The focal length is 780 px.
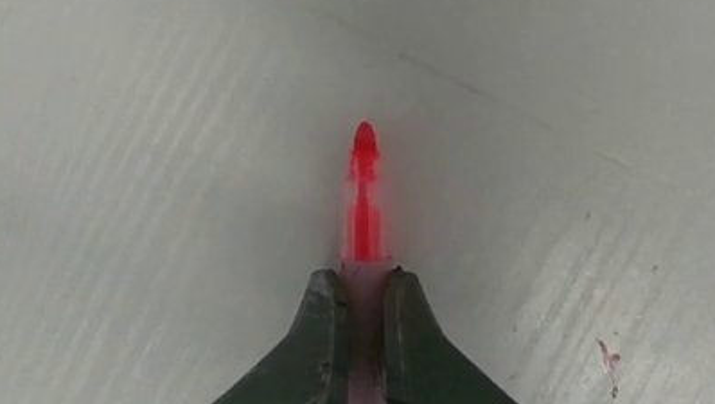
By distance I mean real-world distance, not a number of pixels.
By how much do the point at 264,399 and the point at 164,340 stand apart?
81mm

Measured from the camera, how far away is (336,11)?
152 millimetres

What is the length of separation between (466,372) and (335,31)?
0.082 m

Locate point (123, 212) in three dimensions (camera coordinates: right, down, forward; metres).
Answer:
(-0.047, 0.002, 0.158)

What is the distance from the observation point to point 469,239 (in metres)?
0.154

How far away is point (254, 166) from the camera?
156 mm

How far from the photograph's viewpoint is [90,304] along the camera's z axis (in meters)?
0.160

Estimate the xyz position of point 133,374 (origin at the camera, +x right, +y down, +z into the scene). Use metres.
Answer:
(-0.046, 0.035, 0.161)

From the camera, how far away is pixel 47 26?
0.157 meters

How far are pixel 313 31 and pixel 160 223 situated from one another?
49mm

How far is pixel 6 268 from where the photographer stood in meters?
0.161

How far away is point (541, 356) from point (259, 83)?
0.257 feet

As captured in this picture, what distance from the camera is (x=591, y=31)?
0.488ft

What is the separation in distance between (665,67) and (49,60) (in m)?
0.122

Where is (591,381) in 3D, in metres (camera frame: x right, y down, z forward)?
(0.047, 0.036, 0.154)

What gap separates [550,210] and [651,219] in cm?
2.0

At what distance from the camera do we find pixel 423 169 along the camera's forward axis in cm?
15.3

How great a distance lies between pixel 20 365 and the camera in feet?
0.532
